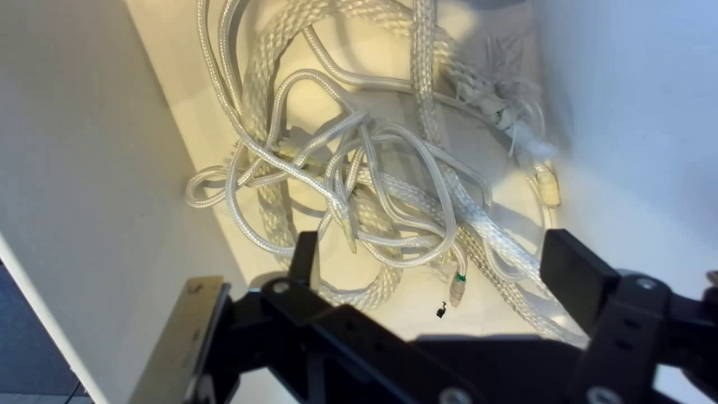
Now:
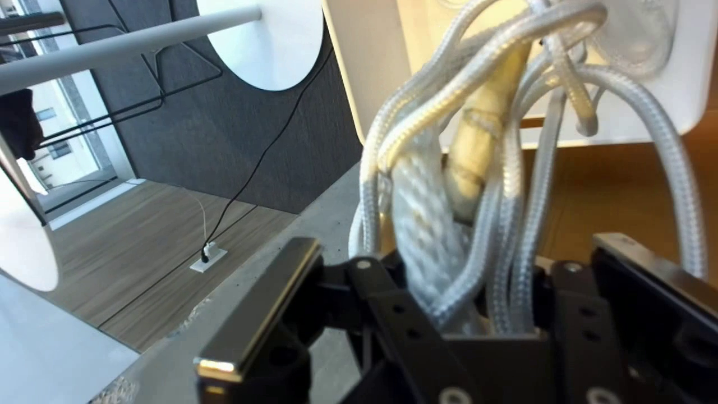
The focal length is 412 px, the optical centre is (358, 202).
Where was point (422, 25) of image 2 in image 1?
hidden
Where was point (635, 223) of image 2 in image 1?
out of view
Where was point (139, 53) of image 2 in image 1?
out of view
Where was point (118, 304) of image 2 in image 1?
out of view
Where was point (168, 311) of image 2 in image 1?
out of view
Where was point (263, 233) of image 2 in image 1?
out of view
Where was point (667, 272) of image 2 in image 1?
on the gripper
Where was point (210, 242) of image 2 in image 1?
out of view
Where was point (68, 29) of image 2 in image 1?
out of view
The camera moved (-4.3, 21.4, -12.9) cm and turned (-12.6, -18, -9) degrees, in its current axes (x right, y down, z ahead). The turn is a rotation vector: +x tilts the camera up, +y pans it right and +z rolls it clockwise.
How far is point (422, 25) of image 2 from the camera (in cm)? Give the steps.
In image 1: hidden, so can't triangulate
Depth ≈ 50.9 cm
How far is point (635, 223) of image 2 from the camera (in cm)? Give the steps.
In image 1: out of view, so can't triangulate
Depth ≈ 35.9 cm
